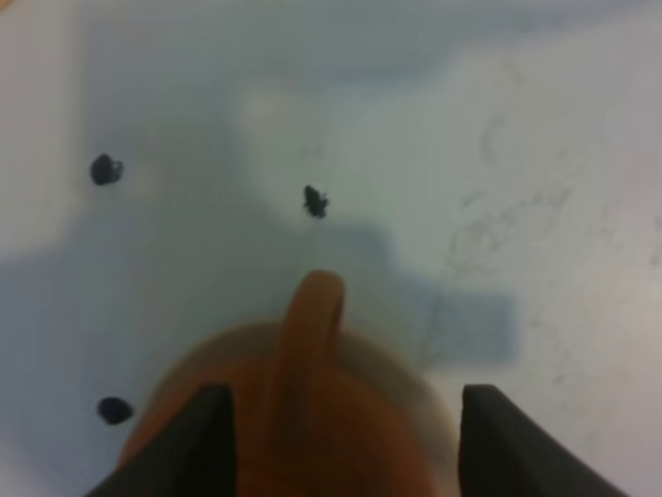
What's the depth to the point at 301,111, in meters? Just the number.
0.204
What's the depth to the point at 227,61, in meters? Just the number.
0.209
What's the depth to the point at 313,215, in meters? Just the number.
0.202
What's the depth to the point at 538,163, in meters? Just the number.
0.184
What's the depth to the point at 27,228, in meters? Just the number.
0.227
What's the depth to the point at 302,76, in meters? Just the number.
0.203
